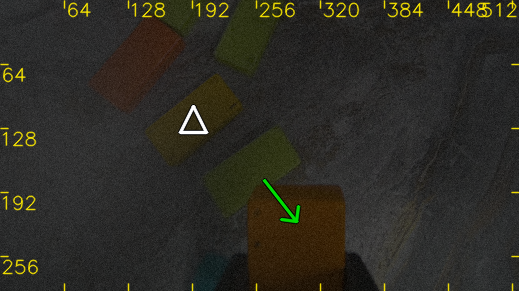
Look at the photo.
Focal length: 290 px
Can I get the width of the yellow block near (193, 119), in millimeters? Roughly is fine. 30 mm
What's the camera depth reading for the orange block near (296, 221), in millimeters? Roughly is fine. 81 mm
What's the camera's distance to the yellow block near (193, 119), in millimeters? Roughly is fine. 191 mm
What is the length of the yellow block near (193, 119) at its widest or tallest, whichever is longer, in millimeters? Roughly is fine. 59 mm
